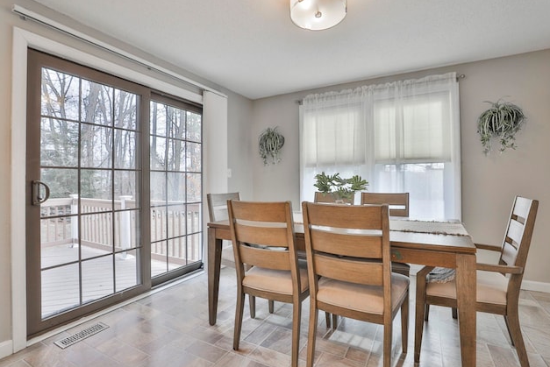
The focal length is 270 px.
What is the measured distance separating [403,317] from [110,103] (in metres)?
2.92

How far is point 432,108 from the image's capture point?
10.2 feet

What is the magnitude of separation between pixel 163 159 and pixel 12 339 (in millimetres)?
1850

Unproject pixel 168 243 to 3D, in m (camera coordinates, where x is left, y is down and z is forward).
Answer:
(1.21, 0.69, 3.11)

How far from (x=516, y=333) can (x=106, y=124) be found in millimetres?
3279

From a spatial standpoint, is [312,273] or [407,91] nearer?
[312,273]

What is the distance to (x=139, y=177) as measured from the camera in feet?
8.95

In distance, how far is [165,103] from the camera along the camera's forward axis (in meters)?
3.04

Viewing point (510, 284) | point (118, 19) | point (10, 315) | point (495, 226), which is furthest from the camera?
point (495, 226)

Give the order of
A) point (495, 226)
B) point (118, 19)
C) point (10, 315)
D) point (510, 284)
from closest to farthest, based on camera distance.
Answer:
point (510, 284)
point (10, 315)
point (118, 19)
point (495, 226)

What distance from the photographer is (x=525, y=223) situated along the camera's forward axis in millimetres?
1486

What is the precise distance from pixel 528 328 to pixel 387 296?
1575 mm

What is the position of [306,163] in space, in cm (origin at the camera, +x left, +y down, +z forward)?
(-45, -29, 386)

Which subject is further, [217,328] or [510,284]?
[217,328]

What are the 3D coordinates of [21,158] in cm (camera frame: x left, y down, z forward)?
(171, -17, 185)

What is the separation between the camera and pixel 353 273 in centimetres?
142

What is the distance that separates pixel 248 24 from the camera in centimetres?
225

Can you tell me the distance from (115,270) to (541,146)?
4.32 meters

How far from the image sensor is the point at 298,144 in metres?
4.01

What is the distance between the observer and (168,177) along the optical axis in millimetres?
3092

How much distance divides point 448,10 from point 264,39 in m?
1.49

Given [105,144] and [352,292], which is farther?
[105,144]

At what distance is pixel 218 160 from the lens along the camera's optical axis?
3.49 meters
